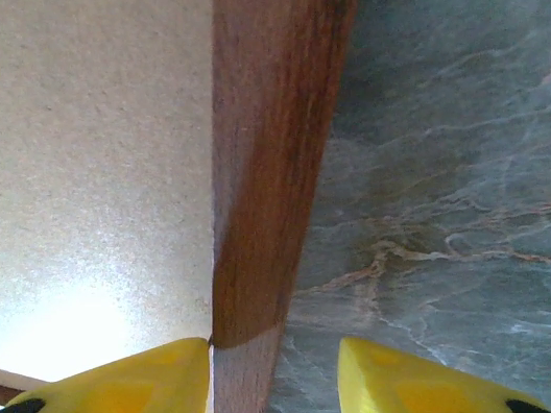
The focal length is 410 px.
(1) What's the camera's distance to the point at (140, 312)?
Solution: 0.113 metres.
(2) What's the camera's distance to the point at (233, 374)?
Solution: 0.111 metres.
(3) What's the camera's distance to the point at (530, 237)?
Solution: 0.075 metres.
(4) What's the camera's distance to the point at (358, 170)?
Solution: 0.072 metres.
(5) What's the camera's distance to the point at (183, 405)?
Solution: 0.070 metres.
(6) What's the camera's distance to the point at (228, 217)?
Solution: 0.072 metres.
